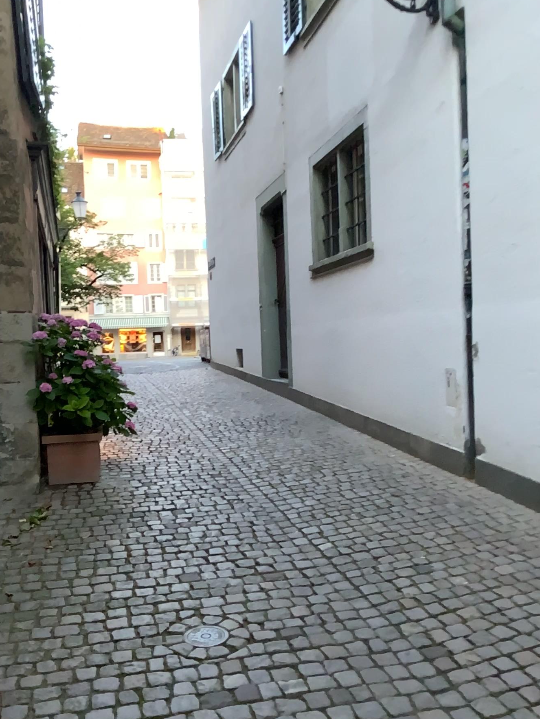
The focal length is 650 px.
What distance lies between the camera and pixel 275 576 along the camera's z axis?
3.28m

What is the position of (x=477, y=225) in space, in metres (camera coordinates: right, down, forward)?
(1.39, -0.90, 4.37)

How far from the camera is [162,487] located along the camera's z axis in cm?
482

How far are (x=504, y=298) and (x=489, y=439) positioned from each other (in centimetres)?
98

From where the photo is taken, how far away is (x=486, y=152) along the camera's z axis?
13.9 ft

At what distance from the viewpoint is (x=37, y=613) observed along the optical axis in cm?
286

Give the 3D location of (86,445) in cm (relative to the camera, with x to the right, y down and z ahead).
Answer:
(-136, 64, 480)

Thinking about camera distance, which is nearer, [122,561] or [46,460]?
[122,561]

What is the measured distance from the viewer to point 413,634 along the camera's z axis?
2680 mm

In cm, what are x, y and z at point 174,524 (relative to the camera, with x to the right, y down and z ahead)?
(-59, 103, 403)

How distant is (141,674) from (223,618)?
517mm

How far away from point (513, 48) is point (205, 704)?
3935 millimetres

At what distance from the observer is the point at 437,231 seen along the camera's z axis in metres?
4.84

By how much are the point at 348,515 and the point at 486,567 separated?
1.07m

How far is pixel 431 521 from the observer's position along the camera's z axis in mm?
3940

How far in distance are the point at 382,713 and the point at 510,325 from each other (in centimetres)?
280

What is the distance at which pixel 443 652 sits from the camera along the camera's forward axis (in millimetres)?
2540

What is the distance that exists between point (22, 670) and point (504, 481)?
3.18 meters

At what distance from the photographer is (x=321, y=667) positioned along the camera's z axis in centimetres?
244
